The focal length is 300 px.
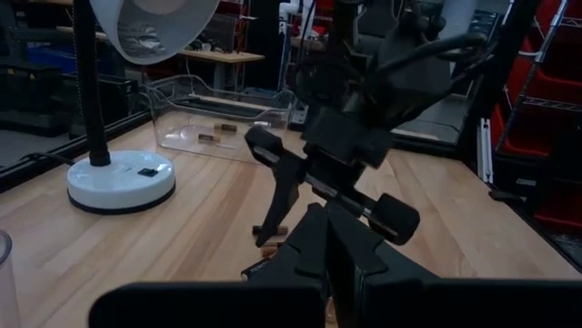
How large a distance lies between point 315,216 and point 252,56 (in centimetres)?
308.2

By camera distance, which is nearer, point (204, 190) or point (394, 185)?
point (204, 190)

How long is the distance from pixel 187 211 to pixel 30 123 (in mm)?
2757

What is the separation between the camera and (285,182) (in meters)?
0.288

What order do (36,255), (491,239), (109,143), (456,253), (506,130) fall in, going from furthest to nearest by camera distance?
(506,130) → (109,143) → (491,239) → (456,253) → (36,255)

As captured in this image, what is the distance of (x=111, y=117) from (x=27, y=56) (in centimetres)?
124.5

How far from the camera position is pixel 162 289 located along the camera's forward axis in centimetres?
3.6

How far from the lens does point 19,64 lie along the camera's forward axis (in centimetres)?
223.0

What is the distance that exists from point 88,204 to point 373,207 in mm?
322

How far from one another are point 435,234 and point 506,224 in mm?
153

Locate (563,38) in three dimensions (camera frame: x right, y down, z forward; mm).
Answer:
(1138, -536, 1228)

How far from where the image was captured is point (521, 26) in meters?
0.584

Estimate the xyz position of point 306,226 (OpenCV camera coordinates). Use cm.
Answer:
(0.4, 1.7, 8.4)

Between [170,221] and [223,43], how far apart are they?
3.041 metres

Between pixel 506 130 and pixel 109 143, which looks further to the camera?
pixel 506 130

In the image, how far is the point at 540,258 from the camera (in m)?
0.397

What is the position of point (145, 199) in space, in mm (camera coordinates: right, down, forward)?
(-182, 40, 361)

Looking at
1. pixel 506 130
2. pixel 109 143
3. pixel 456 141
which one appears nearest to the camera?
pixel 109 143

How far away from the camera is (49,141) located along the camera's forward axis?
2278mm

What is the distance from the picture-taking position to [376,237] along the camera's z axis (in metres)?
0.077

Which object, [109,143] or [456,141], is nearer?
[109,143]

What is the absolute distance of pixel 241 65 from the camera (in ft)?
10.068

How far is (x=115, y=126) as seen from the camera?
55.2 centimetres
